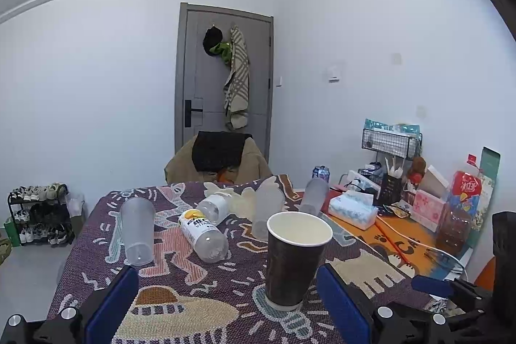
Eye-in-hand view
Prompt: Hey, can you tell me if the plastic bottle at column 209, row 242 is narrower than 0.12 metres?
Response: Yep

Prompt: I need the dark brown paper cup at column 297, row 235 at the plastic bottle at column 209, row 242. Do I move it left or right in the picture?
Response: Left

